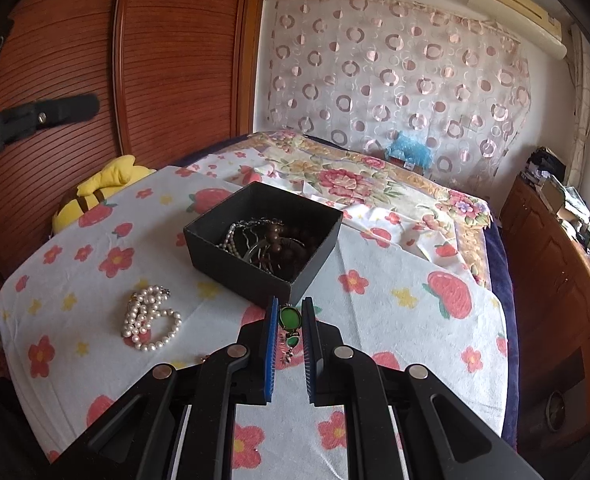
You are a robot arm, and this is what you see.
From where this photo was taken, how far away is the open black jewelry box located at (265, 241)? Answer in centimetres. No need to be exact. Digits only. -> 27
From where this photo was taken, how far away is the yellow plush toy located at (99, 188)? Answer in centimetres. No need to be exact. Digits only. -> 52
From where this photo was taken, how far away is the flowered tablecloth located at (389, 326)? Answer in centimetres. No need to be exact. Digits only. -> 23
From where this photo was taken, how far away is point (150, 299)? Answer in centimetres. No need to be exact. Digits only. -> 22
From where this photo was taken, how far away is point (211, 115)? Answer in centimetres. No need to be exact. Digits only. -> 110
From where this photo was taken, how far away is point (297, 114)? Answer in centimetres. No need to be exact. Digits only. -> 203
